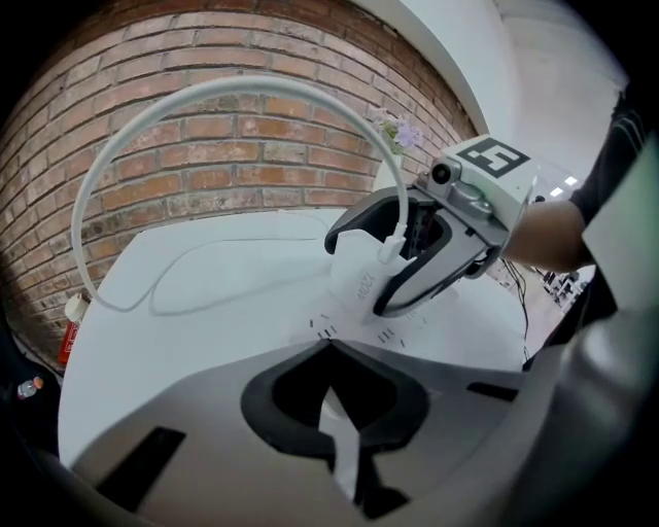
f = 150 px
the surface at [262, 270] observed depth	21.9 centimetres
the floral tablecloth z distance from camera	not in frame
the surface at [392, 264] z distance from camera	10.1 centimetres
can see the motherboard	false
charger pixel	[359, 276]
